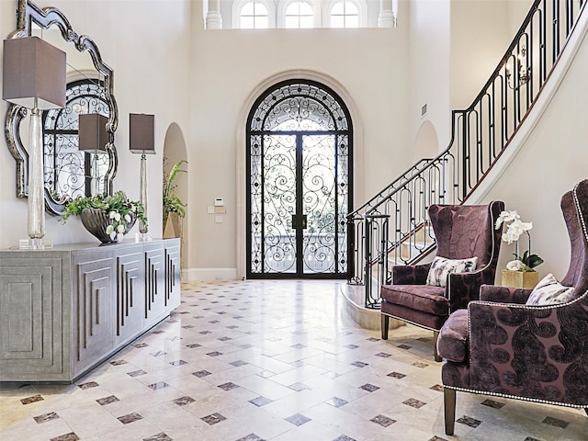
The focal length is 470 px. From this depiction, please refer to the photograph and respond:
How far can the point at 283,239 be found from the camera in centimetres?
844

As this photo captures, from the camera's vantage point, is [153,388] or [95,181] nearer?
[153,388]

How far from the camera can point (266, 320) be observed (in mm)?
4980

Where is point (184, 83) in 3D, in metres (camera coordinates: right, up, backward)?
(-1.88, 2.35, -7.99)

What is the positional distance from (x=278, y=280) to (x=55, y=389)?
17.7ft

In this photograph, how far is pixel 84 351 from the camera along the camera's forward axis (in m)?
3.06

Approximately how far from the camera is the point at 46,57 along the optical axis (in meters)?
3.07

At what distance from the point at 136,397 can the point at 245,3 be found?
27.7ft

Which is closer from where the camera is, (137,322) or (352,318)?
(137,322)

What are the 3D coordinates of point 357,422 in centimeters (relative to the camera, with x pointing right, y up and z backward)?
(34, -107, -247)

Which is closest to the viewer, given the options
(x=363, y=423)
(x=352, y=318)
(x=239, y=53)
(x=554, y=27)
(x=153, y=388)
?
(x=363, y=423)

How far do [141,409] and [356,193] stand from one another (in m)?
6.14

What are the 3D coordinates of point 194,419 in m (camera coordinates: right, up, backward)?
(-0.53, -1.07, -2.50)

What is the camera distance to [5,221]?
125 inches

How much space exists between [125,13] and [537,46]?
5.30m

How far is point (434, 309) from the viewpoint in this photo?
3500mm

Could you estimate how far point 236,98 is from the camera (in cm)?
838

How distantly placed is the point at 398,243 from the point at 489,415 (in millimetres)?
3419

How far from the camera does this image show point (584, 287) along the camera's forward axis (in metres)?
2.12

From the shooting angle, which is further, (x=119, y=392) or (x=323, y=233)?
(x=323, y=233)

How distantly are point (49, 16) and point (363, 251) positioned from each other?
17.0ft

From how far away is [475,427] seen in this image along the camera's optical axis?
240cm

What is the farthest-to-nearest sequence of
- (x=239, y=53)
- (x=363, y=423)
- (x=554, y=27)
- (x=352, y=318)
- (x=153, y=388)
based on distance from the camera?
(x=239, y=53) → (x=352, y=318) → (x=554, y=27) → (x=153, y=388) → (x=363, y=423)
